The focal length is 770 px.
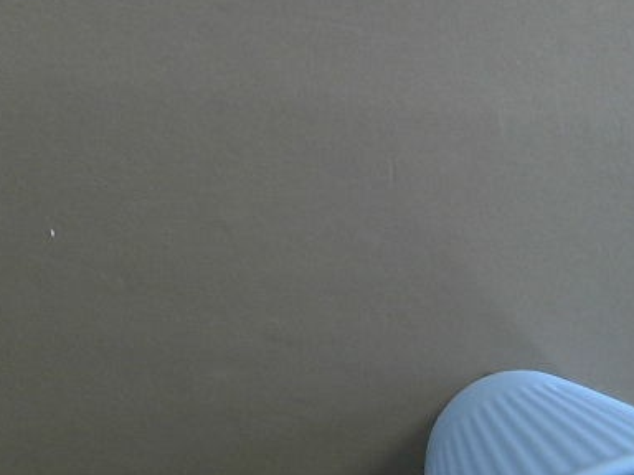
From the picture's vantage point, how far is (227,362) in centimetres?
22.8

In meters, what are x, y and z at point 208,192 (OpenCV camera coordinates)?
(-0.031, -0.013, 0.225)

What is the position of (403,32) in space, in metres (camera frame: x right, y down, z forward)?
(0.025, -0.060, 0.222)

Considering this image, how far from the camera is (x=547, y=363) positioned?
22.7 cm

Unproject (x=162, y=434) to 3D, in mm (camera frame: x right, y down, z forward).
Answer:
(-45, 58, 229)

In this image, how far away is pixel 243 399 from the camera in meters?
0.23

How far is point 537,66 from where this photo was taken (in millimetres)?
222

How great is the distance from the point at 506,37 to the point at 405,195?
0.181ft

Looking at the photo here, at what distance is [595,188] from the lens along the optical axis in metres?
0.22

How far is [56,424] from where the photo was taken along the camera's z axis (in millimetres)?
230

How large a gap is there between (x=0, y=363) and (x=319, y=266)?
0.10 meters

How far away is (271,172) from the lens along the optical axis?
0.23 m

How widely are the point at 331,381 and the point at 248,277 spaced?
0.129ft

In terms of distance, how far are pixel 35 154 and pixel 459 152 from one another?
123 mm

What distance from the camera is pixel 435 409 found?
22.8 cm

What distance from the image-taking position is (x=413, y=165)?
0.22 metres

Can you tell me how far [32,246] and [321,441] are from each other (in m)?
0.10

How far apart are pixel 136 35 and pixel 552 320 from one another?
148 millimetres
